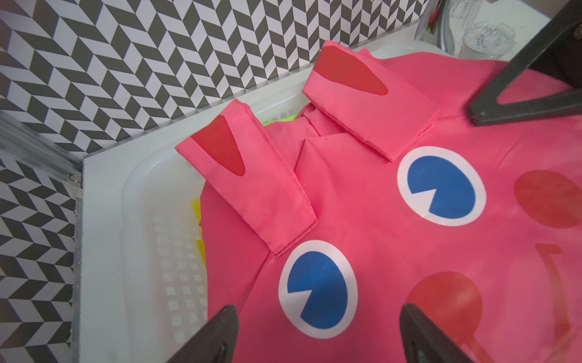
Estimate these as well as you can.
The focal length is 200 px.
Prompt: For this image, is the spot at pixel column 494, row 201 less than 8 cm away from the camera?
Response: no

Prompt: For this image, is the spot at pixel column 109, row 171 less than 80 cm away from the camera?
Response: yes

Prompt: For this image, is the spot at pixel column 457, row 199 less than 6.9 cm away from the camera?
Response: no

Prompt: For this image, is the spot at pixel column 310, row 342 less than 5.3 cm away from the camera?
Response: no

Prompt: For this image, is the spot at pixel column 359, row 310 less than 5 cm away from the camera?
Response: no

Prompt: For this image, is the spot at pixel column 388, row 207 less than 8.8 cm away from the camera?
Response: no

